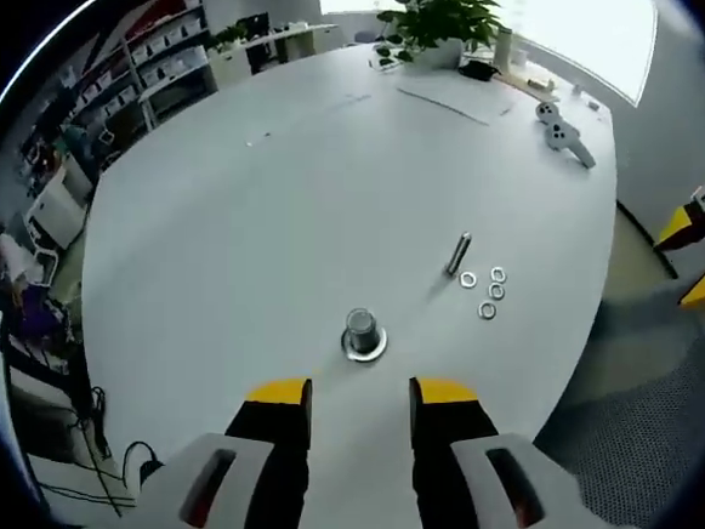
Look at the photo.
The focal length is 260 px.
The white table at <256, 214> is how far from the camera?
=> 31.5 cm
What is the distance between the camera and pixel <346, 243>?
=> 27.9 cm
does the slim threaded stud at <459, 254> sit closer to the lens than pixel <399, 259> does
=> Yes
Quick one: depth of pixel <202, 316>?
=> 24.4 cm
